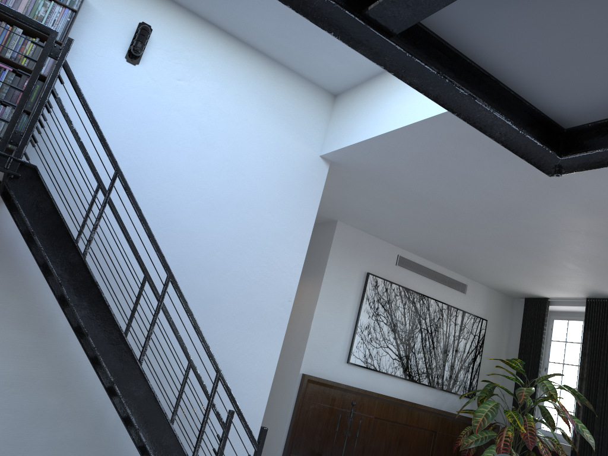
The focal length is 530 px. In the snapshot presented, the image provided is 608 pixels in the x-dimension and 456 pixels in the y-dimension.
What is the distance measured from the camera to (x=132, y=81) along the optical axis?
438cm

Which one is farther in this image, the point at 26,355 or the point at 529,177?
the point at 529,177

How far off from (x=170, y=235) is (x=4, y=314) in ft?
4.34

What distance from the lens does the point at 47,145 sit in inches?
157

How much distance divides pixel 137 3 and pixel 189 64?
0.64m

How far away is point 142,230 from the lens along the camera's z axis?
4.28m

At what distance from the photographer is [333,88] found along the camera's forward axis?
535 centimetres

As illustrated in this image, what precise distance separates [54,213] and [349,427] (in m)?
4.85

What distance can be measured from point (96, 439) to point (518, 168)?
3975mm

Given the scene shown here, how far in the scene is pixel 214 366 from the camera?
3.58 meters

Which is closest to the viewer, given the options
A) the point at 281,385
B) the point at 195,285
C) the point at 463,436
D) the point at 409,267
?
the point at 195,285

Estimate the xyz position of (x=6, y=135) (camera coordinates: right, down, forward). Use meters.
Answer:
(-1.70, -0.41, 3.02)

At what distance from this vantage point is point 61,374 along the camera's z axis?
3854mm

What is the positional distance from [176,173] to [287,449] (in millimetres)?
3888

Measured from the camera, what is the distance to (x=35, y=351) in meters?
3.78

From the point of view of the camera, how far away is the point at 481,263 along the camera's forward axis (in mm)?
7517

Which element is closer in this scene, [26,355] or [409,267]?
[26,355]

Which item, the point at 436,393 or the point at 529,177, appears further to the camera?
the point at 436,393

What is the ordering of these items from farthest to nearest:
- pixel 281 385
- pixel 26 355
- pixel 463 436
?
pixel 463 436 → pixel 281 385 → pixel 26 355

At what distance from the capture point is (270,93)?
16.7 feet

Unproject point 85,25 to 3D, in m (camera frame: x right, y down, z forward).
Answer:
(-1.76, -1.45, 4.22)

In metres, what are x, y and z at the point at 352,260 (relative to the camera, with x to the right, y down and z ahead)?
(0.69, 0.75, 7.38)

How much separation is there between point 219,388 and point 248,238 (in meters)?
1.31
